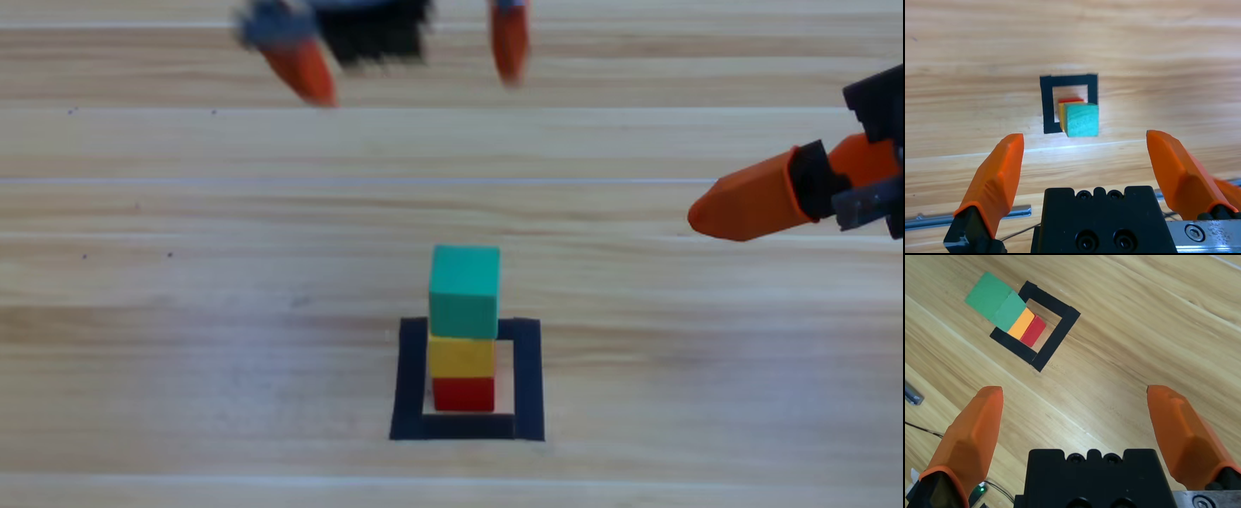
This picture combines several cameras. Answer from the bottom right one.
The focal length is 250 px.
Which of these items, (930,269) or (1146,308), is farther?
(930,269)

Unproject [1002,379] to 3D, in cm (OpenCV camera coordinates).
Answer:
(-10.5, -0.3, 37.1)

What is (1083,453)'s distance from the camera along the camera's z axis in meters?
0.338

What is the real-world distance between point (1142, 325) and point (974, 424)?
28.6cm

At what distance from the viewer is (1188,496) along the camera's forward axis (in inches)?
2.96

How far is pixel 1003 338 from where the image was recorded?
0.377 m

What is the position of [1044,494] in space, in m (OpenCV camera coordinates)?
(-0.008, 0.032, 0.070)

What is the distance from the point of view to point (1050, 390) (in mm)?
355

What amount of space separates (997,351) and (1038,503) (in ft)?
1.102

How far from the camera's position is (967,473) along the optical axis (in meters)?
0.097

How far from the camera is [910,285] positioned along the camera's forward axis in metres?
0.423

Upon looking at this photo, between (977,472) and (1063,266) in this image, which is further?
(1063,266)

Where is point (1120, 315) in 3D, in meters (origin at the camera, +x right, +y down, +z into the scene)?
(0.065, -0.090, 0.346)

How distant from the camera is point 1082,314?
0.357 m

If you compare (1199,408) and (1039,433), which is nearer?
(1199,408)

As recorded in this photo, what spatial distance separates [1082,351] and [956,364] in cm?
20.1

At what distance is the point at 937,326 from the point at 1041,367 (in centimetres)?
19.6

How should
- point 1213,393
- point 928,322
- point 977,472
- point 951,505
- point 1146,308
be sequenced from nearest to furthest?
point 951,505 < point 977,472 < point 1213,393 < point 1146,308 < point 928,322

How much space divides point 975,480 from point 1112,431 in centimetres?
25.0

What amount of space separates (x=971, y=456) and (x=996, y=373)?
0.286 metres

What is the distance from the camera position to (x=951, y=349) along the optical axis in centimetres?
39.3

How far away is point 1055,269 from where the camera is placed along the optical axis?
1.221ft

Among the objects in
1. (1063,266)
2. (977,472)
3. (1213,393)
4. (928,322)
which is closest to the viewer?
(977,472)
